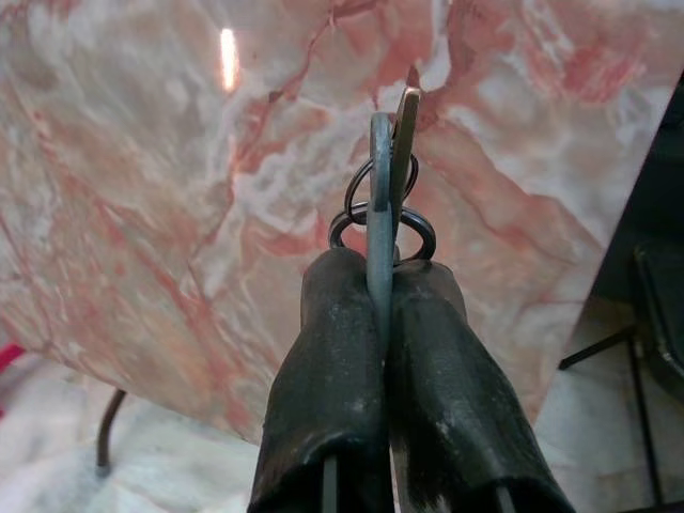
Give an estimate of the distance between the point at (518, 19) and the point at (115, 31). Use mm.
They're about 327 mm apart.
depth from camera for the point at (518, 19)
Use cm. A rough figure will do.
26 cm, roughly.
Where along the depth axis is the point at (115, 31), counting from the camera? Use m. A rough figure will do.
That's 0.37 m.
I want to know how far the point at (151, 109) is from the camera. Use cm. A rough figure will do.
Estimated at 40 cm.
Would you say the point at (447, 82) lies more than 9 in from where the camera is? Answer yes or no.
yes
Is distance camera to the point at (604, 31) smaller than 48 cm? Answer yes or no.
yes
